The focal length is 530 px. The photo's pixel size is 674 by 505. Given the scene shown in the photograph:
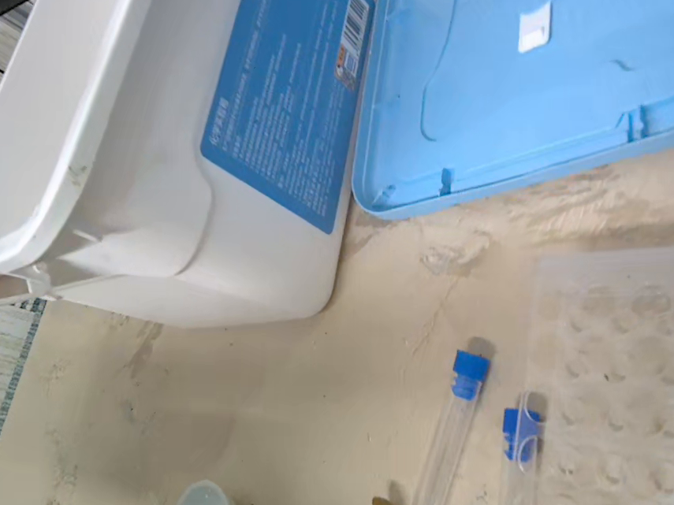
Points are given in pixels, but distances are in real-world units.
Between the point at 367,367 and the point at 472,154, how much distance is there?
0.131 m

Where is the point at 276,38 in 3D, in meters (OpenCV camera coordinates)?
(-0.033, -0.118, 0.334)

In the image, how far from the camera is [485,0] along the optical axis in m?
0.340

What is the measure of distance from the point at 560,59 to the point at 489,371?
0.531 feet

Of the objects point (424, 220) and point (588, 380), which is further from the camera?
point (424, 220)

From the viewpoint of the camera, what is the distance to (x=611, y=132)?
0.801ft

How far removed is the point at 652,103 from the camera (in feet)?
0.763

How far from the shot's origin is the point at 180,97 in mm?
278

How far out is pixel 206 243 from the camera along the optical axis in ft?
0.929

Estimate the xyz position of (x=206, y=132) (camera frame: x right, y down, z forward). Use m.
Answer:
(-0.064, -0.056, 0.289)

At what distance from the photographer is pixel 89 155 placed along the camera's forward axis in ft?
0.755

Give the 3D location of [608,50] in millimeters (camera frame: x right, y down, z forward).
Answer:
(139, -96, 261)

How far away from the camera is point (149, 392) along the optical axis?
1.593 ft

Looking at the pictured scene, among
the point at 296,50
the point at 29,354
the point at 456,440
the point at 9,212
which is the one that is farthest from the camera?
the point at 29,354

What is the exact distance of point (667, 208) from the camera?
217mm

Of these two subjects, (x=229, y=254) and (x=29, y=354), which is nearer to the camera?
(x=229, y=254)

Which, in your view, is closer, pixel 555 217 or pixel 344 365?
pixel 555 217

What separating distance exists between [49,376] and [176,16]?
0.521 metres

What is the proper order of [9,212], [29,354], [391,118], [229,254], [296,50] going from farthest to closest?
1. [29,354]
2. [9,212]
3. [391,118]
4. [296,50]
5. [229,254]

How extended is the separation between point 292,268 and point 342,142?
9.4 cm

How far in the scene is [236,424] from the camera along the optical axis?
38.3 cm

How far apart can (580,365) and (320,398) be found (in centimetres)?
16.5

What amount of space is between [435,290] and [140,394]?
1.044 ft
